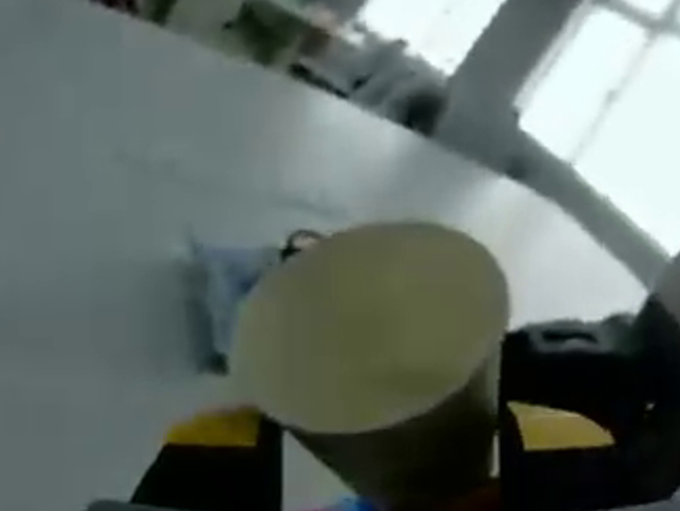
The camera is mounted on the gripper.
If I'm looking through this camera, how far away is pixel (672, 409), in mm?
It's about 133 mm away.
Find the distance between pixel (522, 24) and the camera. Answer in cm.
About 265.1 cm from the camera.
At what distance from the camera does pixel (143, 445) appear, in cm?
Maybe 20.0 cm.
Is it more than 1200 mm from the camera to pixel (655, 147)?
Yes
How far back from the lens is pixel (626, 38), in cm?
Close to 210.3 cm.
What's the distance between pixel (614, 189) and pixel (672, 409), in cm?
Roughly 252.2 cm in a straight line.
